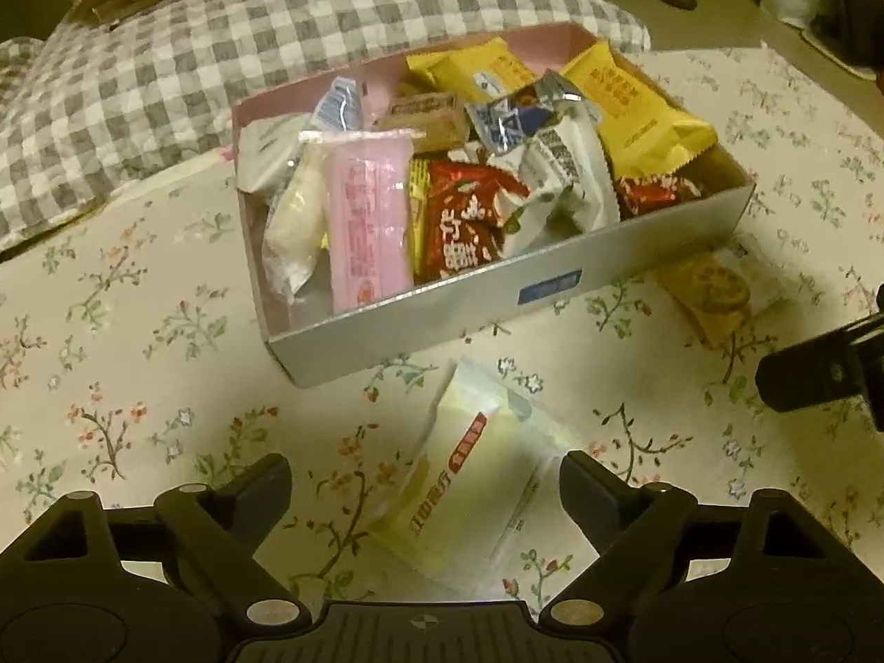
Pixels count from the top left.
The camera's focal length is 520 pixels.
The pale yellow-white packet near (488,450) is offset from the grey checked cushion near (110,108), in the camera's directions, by 0.249 m right, 0.207 m down and 0.090 m back.
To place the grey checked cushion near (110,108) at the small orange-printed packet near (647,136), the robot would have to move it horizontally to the right in the image.
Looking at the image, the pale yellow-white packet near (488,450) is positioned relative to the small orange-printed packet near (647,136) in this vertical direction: down.
